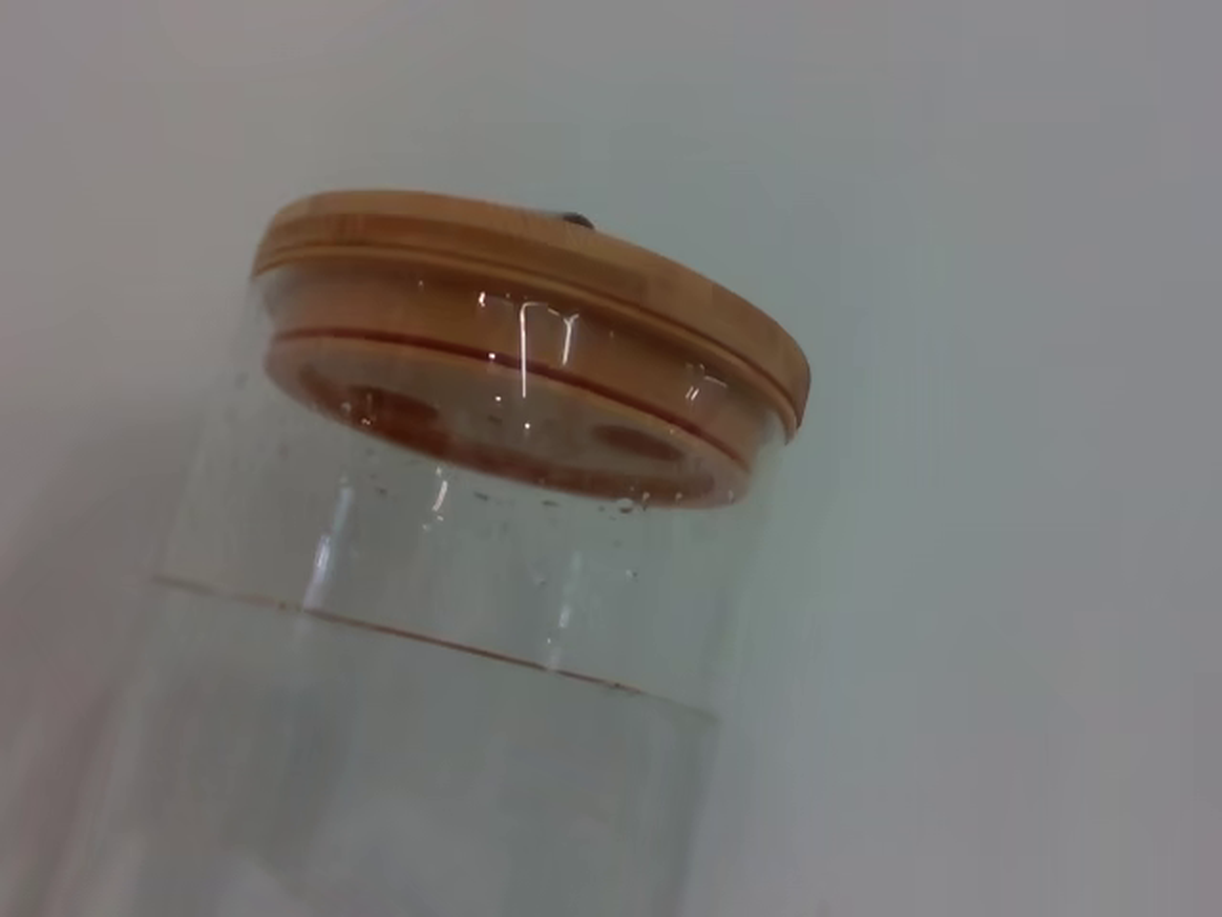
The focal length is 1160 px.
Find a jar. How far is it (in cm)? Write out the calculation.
Location: (417, 759)
Opposite edges: (175, 530), (727, 670)
Apparent size = √((727 - 175)² + (670 - 530)²) = 569 px
Physical size ≈ 18.8 cm
Depth = focal length · physical size / apparent size = 1160 · 18.8 / 569 = 38.3 cm
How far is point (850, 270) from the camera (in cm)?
42.7
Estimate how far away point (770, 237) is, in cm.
42.3
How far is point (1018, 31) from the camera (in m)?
0.450
